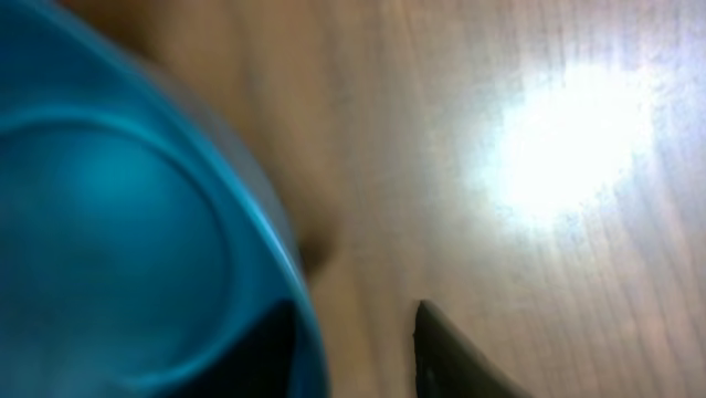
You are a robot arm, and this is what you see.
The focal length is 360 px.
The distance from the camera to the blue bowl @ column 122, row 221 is 0.115 meters.
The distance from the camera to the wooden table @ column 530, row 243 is 0.129 meters.
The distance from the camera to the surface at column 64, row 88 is 0.103 meters.
